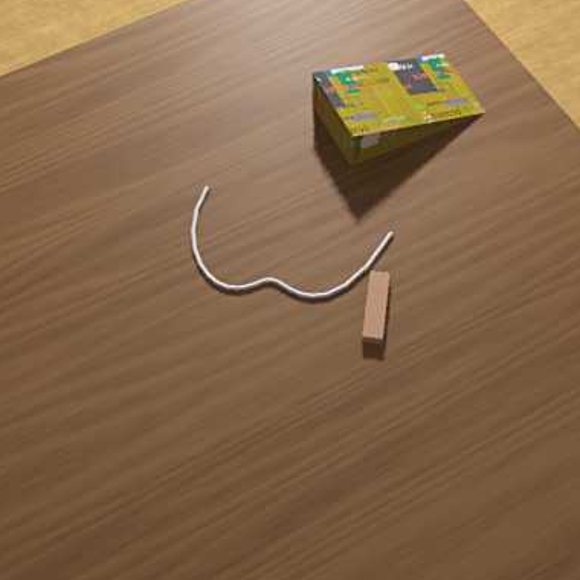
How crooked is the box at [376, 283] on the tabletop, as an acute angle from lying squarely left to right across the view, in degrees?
82°.
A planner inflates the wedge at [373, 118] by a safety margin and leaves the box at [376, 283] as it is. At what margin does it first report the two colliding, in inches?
5.7 in.
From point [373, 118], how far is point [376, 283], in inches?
7.7 in.
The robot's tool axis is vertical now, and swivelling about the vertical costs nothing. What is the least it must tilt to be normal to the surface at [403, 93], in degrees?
17°.
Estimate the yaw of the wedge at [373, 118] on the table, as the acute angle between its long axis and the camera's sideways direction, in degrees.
25°.
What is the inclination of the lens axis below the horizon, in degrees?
61°.
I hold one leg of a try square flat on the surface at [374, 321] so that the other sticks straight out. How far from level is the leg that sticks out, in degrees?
90°.
